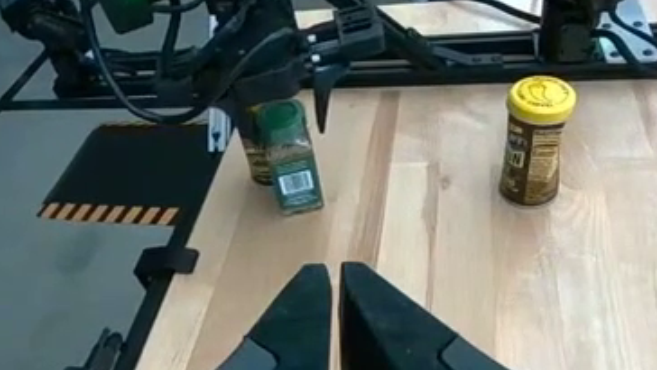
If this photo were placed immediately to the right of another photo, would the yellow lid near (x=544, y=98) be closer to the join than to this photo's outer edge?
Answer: No.
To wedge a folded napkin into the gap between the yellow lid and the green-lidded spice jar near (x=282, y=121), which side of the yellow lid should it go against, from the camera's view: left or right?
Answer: Left.
